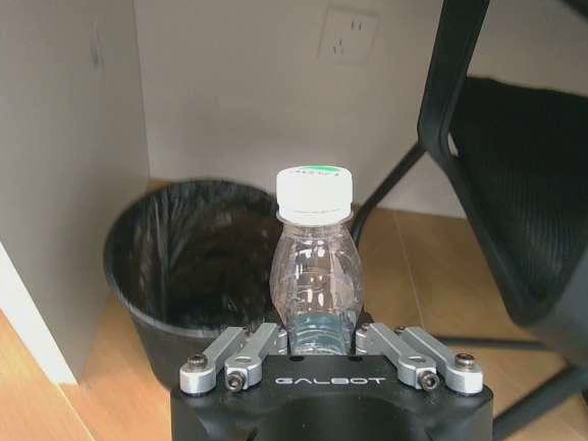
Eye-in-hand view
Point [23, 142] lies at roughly 15.3 in from the camera.
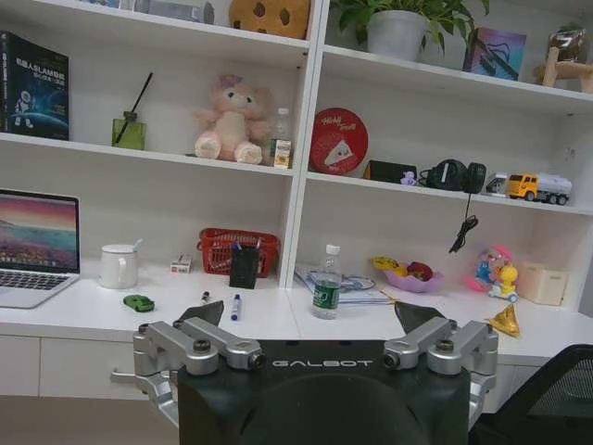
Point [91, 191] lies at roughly 46.9 in from the camera.
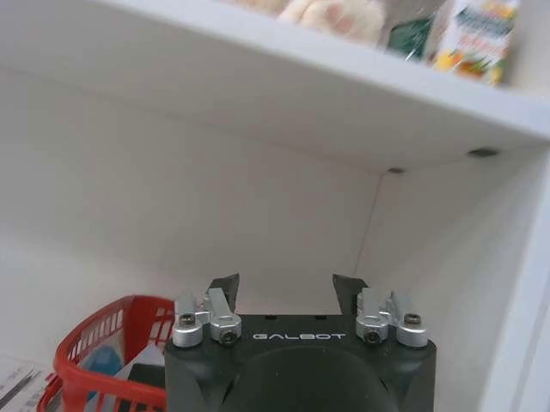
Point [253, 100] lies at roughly 9.9 in from the camera.
